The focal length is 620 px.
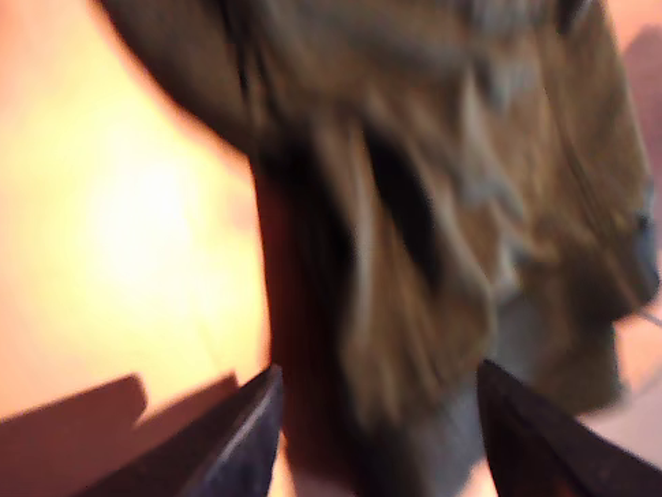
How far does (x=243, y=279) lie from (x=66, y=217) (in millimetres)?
50

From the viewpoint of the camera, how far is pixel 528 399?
108mm

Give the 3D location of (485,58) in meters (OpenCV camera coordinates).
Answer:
(0.060, -0.074, 0.237)

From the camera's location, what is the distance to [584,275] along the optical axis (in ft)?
0.82

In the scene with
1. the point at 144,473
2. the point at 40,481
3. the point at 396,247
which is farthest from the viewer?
the point at 396,247

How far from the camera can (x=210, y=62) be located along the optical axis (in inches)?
7.06

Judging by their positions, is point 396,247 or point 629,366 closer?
point 396,247

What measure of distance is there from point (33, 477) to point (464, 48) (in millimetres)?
195

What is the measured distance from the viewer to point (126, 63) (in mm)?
167

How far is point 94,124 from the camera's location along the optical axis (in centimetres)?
16.2

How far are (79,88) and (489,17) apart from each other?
0.512 ft

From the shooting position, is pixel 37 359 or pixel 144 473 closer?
pixel 144 473

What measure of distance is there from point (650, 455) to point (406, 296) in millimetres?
198

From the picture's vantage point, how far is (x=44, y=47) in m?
0.16

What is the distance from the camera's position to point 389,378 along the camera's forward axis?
18.0 cm

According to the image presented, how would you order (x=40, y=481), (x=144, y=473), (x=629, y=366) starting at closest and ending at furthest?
(x=144, y=473) < (x=40, y=481) < (x=629, y=366)

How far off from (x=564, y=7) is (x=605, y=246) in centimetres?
10.5

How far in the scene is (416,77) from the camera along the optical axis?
0.22 meters

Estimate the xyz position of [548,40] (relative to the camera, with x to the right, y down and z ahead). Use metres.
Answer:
(0.092, -0.088, 0.258)

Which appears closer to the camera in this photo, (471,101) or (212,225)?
(212,225)

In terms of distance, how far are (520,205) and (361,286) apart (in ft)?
0.31

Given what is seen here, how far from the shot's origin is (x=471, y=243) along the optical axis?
0.21m

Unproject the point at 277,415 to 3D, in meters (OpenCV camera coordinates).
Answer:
(-0.011, 0.033, 0.124)
